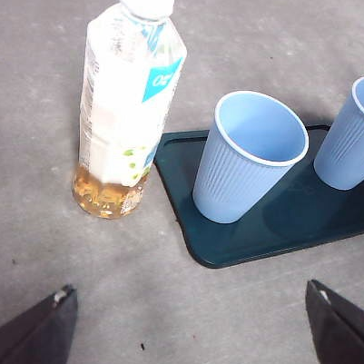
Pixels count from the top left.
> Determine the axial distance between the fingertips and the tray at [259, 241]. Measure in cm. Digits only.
25.5
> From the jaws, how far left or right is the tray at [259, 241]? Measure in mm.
right 63
